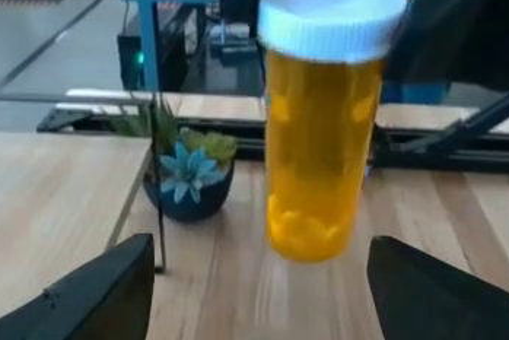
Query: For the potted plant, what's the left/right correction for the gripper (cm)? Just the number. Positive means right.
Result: -4.0
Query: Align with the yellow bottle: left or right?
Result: right
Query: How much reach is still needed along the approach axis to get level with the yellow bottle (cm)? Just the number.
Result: 1.0
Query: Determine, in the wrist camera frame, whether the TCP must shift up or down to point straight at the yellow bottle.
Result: up
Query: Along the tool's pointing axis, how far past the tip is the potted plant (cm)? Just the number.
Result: 33.4
